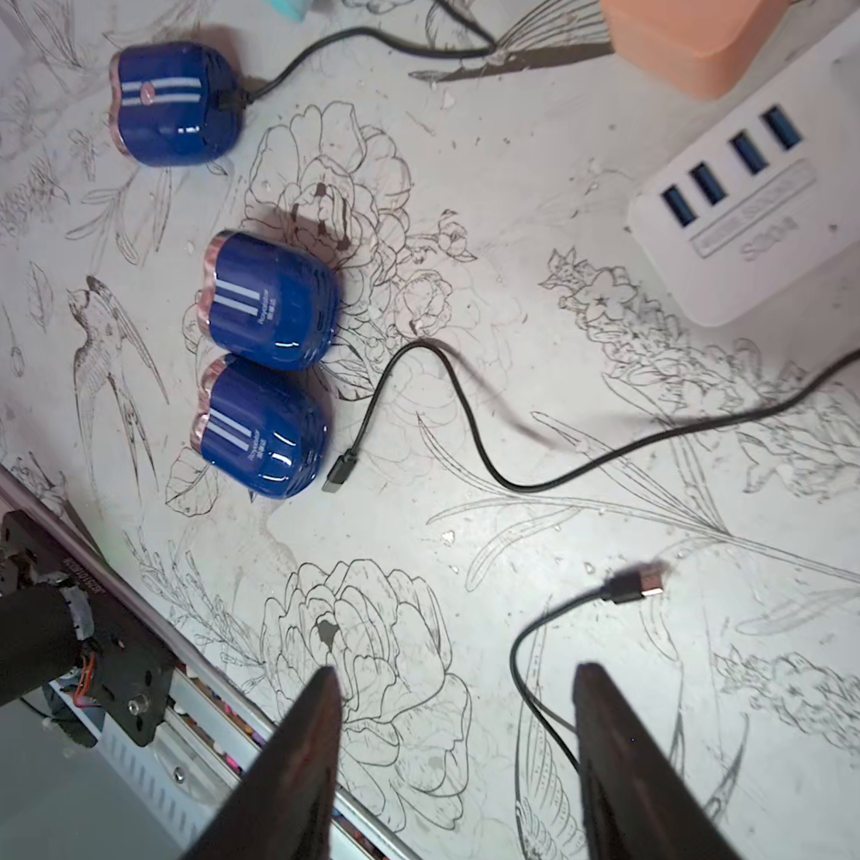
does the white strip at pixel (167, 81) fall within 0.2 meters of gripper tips no
